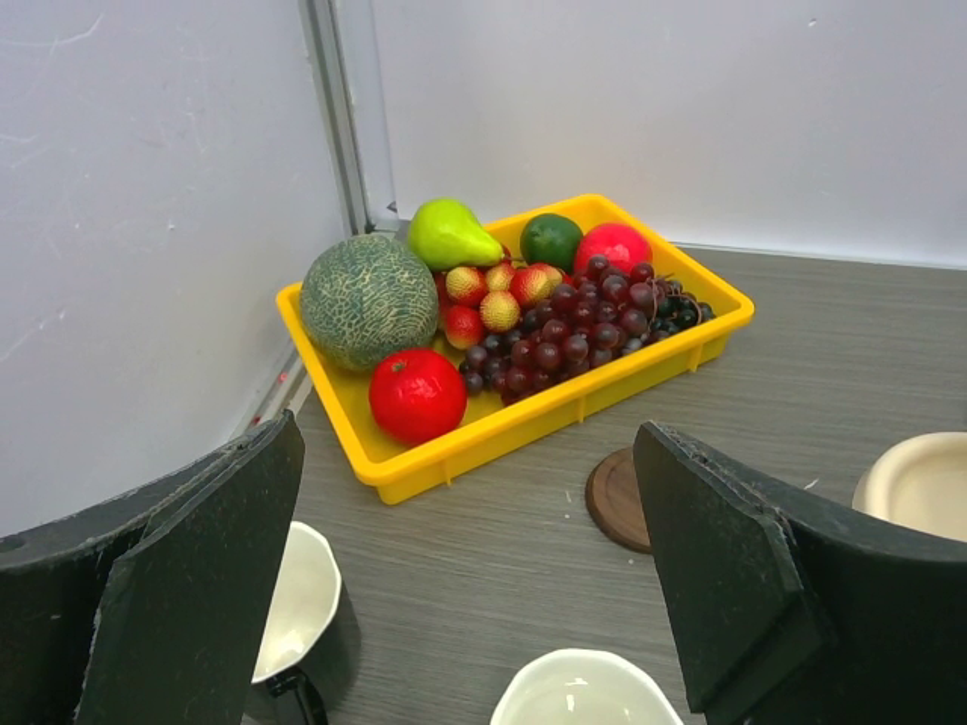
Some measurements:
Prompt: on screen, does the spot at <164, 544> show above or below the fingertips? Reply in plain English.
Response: In the photo, the spot at <164, 544> is below the fingertips.

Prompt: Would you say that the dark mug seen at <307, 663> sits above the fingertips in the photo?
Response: No.

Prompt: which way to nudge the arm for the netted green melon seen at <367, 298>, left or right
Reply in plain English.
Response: Easy: left.

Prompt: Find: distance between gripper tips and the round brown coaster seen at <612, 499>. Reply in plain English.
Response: roughly 0.314 m

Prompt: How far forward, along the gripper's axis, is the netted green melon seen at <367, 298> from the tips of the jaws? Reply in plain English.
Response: The netted green melon seen at <367, 298>: 0.261 m.

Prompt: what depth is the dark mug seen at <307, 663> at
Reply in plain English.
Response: Looks like 0.281 m.

